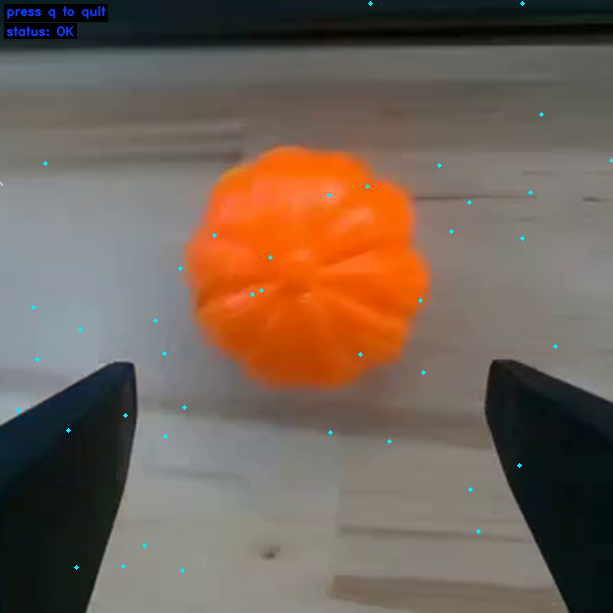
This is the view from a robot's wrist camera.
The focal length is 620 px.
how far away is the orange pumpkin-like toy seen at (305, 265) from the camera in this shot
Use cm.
11.8
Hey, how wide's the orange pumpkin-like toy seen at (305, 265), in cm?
5.0
